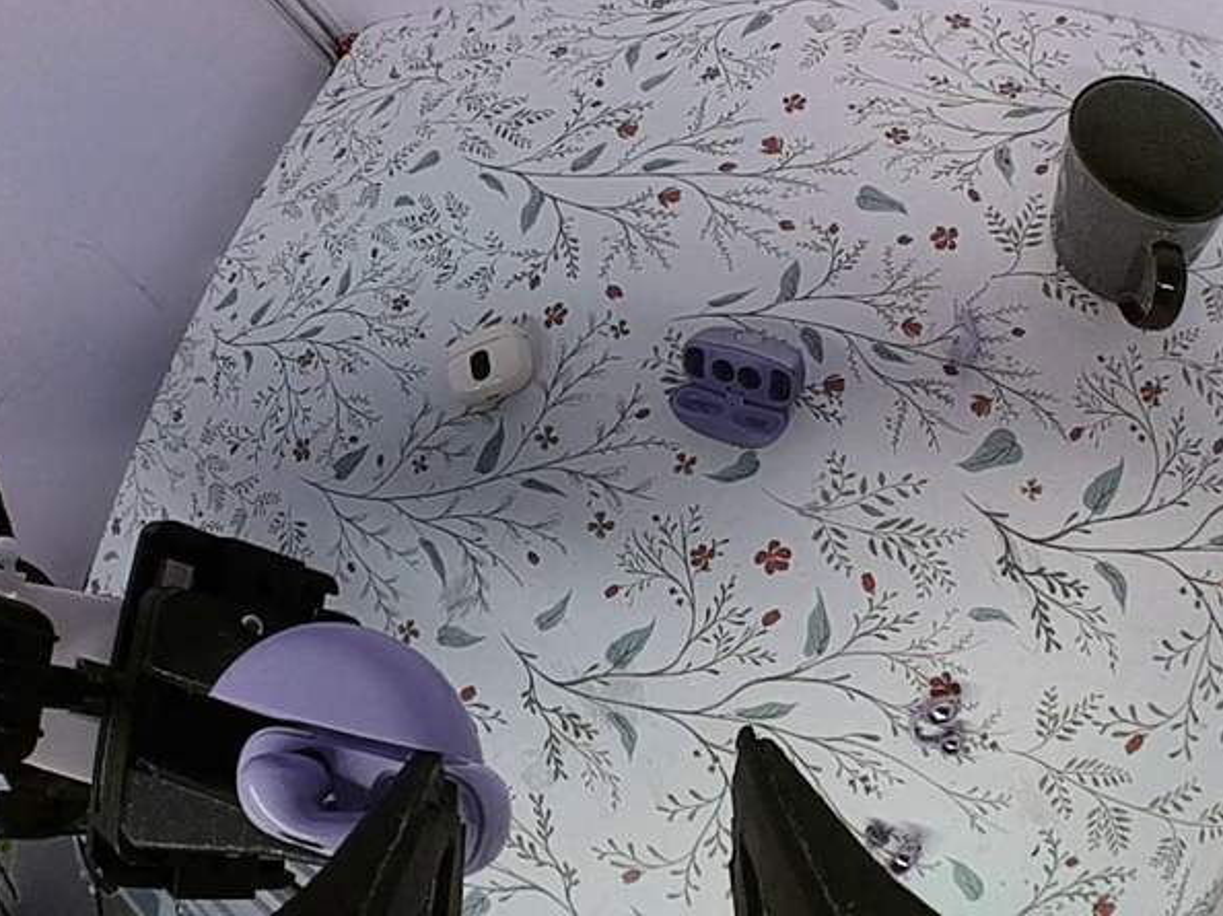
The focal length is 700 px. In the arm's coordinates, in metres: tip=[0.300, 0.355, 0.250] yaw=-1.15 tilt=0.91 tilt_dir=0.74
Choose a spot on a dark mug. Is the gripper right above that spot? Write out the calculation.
Dark mug: pixel (1149, 173)
Spot straight below the gripper: (785, 717)
Gap right in the picture ~ 0.243 m
Gap up in the picture ~ 0.230 m
Picture right, in the arm's axes = (cos(yaw), sin(yaw)) = (cos(-1.15), sin(-1.15)) = (0.408, -0.913)
Picture up, in the arm's axes = (-sin(yaw), cos(yaw)) = (0.913, 0.408)
Move = gap right * picture right + gap up * picture up = 0.243 * (0.408, -0.913) + 0.230 * (0.913, 0.408) = (0.309, -0.128) m
New position = tip + move = (0.300, 0.355) + (0.309, -0.128) = (0.609, 0.227) m
Distance to move = sqrt(0.309**2 + (-0.128)**2) = 0.334 m
Lined up (within 0.02 m)? 0.334 >= 0.02, so no
